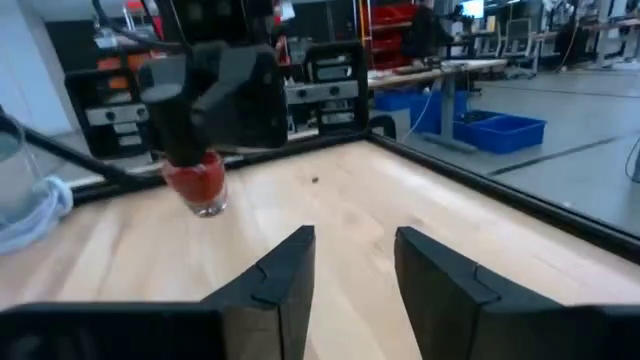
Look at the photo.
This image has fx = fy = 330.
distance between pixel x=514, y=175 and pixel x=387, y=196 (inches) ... 90.6
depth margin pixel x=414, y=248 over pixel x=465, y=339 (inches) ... 0.9
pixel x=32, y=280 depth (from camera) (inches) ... 15.2
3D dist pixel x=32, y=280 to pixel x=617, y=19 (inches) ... 275.1
